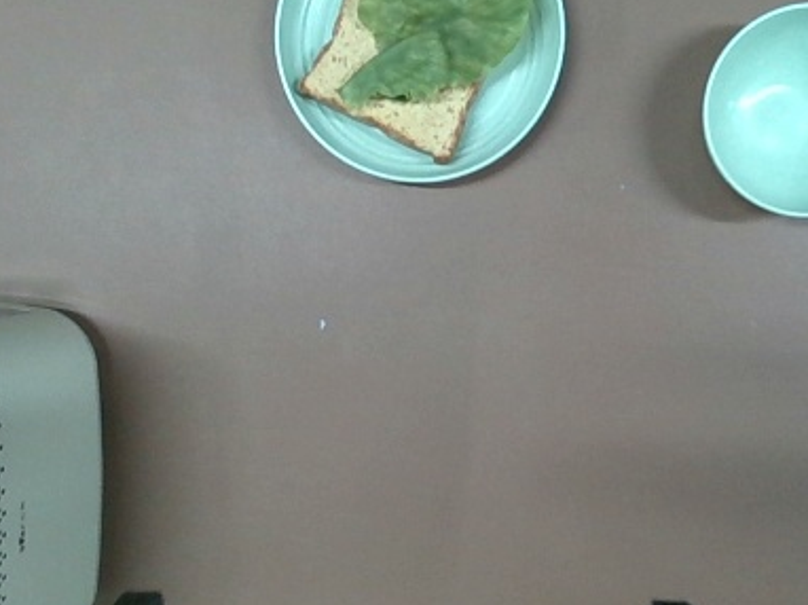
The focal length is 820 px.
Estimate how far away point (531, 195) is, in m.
0.586
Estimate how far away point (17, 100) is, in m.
0.597
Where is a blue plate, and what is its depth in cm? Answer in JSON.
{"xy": [517, 94], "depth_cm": 57.0}
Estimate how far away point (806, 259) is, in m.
0.580
